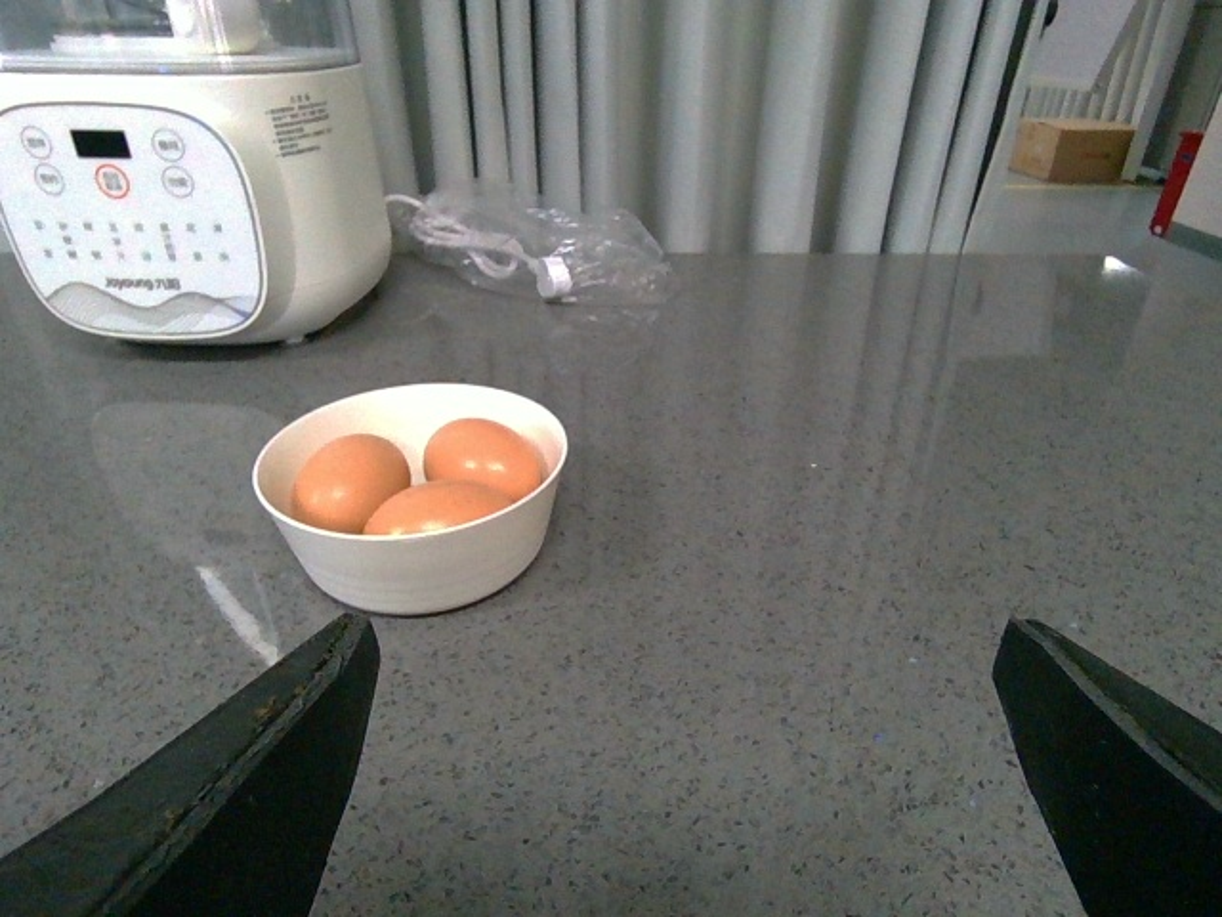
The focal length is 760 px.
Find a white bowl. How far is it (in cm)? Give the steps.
Pixel: (434, 572)
Endpoints: (260, 499), (552, 499)
Size in the image = 552 − 260 = 292 px
Physical size ≈ 10.3 cm
Distance = focal length × physical size ÷ size in the image = 760 × 10.3 ÷ 292 = 26.8 cm
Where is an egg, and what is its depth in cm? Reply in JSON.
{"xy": [358, 469], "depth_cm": 29.0}
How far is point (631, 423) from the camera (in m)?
0.417
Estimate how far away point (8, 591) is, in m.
0.291
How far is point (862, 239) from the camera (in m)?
0.741
